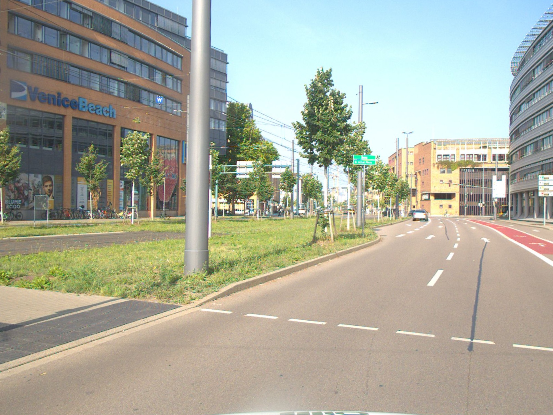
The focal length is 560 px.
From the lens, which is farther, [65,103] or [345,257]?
[65,103]

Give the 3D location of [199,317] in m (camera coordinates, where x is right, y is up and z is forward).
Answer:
(-1.02, -1.39, 7.43)

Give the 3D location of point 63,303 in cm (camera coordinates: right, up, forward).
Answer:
(-305, -130, 807)

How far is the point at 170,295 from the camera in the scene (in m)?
8.71

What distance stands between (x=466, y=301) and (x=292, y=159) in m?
63.1

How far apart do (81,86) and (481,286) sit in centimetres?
5815

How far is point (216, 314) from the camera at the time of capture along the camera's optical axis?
764 cm

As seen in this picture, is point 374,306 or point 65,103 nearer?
point 374,306

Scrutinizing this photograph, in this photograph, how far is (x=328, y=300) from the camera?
8.87 m

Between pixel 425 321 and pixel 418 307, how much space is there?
2.84ft

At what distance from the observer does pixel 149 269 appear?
467 inches

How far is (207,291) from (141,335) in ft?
9.23

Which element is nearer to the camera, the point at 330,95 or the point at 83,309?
the point at 83,309

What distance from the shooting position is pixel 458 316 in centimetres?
801

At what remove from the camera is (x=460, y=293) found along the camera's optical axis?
32.9ft

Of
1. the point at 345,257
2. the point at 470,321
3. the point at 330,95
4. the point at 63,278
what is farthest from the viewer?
the point at 330,95

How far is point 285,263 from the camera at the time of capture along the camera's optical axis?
12.7m

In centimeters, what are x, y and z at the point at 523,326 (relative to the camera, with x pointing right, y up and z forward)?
(327, -150, 730)

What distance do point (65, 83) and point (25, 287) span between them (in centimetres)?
5487

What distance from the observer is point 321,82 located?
2023 cm

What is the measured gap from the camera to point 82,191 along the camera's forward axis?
6215 centimetres

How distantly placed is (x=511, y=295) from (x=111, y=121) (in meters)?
61.5

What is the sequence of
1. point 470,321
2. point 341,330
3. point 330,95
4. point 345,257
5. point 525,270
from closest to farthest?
point 341,330, point 470,321, point 525,270, point 345,257, point 330,95
